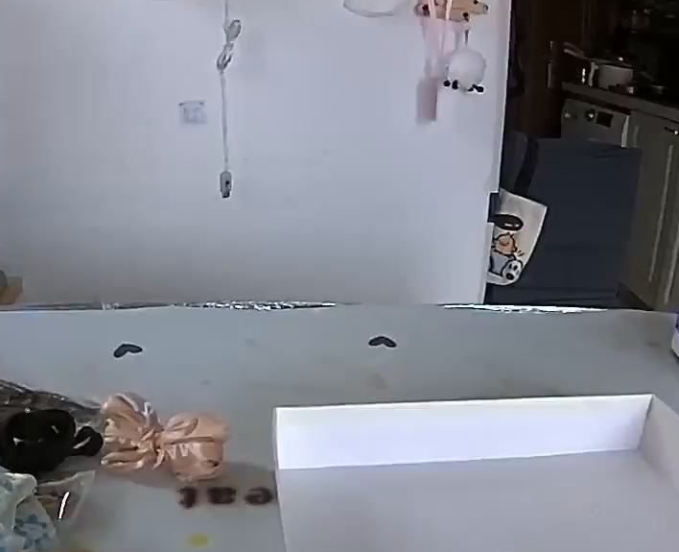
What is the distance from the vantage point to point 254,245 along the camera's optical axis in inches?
63.06

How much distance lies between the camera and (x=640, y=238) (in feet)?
9.380

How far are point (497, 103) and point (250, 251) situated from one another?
0.654m

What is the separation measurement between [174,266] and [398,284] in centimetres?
52.3

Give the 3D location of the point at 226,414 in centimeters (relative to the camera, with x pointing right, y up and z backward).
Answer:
(-9.4, -11.5, -58.3)

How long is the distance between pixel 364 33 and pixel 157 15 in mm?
437

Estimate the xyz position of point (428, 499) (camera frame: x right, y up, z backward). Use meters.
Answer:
(0.064, -0.155, -0.481)

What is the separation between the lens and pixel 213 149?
4.996ft

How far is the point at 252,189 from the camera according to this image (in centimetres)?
156.3

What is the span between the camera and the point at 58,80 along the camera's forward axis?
1.424 m

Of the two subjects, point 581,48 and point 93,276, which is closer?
point 93,276

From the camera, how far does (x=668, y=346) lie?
30.64 inches

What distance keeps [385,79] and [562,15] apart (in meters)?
2.542

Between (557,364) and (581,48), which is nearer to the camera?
(557,364)

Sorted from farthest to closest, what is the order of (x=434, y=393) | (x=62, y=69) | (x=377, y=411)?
(x=62, y=69) → (x=434, y=393) → (x=377, y=411)

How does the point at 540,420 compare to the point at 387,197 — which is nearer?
the point at 540,420

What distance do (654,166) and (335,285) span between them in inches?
69.34

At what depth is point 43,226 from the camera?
152.3cm

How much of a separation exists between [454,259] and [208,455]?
1.263 metres

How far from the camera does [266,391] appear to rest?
0.622 m

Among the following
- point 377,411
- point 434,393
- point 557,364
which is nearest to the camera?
point 377,411

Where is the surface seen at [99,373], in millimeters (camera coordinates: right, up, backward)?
(-224, -89, -634)

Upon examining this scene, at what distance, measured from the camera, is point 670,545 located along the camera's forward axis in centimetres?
44.0
